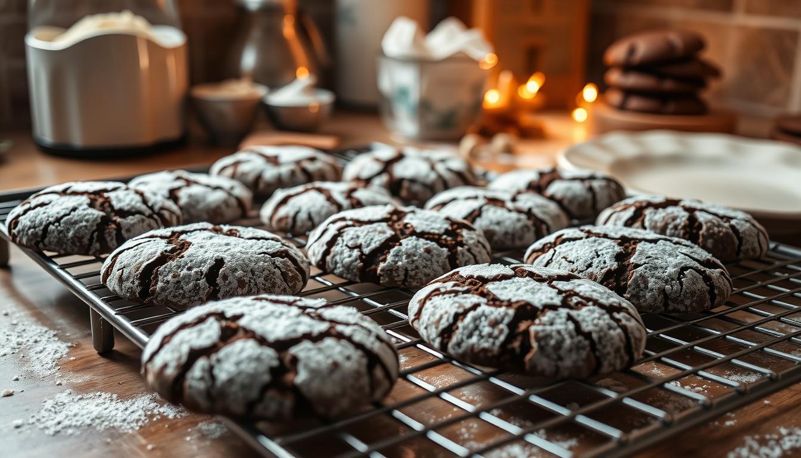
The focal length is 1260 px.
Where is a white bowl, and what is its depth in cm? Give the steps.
Location: (301, 112)
Opposite edges: (270, 118), (333, 107)
Apparent size = sqrt((333 - 270)^2 + (118 - 107)^2) = 64 px
Physical size: about 5.3 cm
Distance = focal length * physical size / apparent size = 1260 * 5.3 / 64 = 104.3 cm
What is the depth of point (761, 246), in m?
0.747
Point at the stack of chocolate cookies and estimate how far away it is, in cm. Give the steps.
Location: (658, 73)
Opposite edges: (604, 74), (719, 73)
Apparent size = sqrt((719 - 604)^2 + (74 - 73)^2) = 115 px
Physical size: about 9.4 cm
Distance = focal length * physical size / apparent size = 1260 * 9.4 / 115 = 103.0 cm
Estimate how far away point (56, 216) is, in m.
0.719
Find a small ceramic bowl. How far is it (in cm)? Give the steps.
Location: (226, 112)
Opposite edges: (195, 108), (255, 115)
Apparent size = sqrt((255 - 195)^2 + (115 - 108)^2) = 60 px
Physical size: about 4.9 cm
Distance = focal length * physical size / apparent size = 1260 * 4.9 / 60 = 102.9 cm
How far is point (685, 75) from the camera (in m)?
1.012
